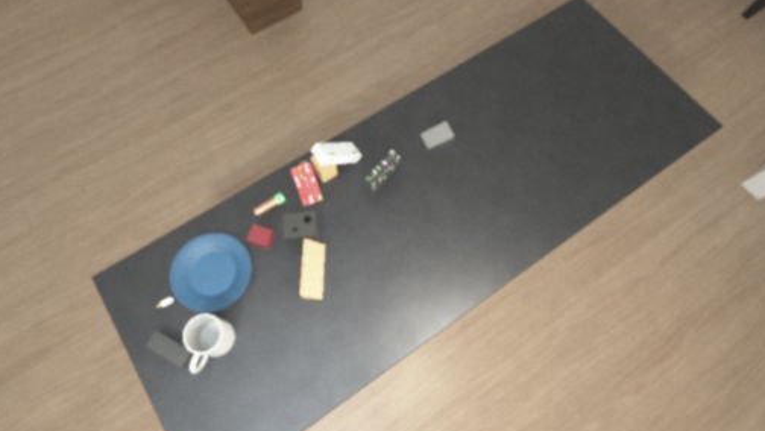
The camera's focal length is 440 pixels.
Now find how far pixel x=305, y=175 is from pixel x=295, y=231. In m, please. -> 0.13
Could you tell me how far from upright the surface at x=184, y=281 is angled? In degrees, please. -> 68
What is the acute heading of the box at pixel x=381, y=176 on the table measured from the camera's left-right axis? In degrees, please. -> 51
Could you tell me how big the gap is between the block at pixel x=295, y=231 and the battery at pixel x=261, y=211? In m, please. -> 0.04
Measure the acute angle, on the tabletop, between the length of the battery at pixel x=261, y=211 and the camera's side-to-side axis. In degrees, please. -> 35
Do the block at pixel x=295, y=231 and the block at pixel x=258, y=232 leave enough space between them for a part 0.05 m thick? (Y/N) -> N
